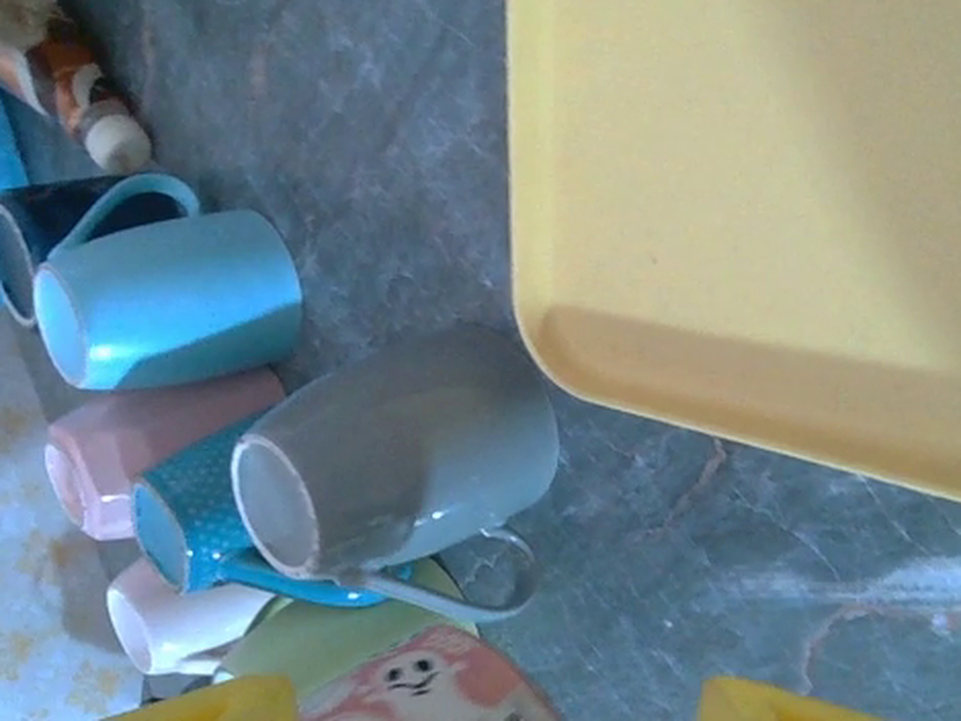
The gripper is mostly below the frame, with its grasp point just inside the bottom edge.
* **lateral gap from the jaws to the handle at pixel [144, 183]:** left by 19 cm
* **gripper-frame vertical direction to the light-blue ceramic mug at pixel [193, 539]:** down
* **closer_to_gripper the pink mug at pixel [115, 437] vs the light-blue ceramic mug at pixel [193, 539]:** the light-blue ceramic mug
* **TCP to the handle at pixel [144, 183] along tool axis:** 36 cm
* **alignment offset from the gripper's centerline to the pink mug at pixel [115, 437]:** left by 18 cm and down by 11 cm
